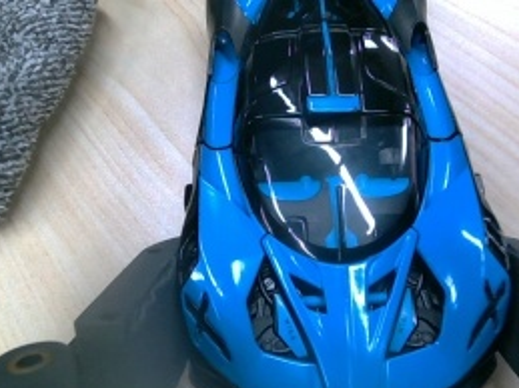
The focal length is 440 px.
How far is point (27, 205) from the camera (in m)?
0.124
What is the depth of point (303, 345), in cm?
7.3
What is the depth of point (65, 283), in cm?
11.2
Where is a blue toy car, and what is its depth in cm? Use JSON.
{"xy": [345, 277], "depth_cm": 7.6}
